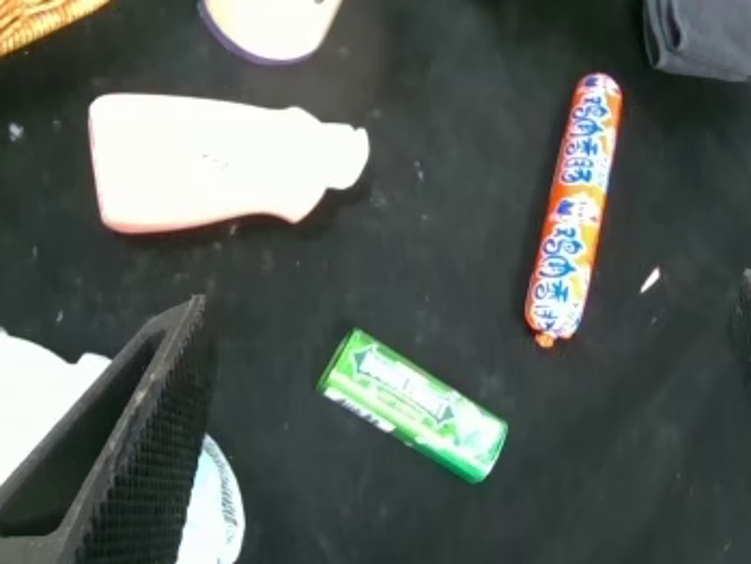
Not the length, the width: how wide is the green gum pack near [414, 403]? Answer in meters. I'd put it at 0.028 m.
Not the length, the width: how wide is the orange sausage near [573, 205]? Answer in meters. I'd put it at 0.029 m.
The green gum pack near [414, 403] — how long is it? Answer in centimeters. It's about 8.2 cm long.
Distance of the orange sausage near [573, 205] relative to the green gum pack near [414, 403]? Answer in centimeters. They're about 13.8 cm apart.
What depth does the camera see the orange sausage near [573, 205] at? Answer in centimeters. 35.2 cm, roughly.
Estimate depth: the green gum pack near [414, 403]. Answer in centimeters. Maybe 29.0 cm.
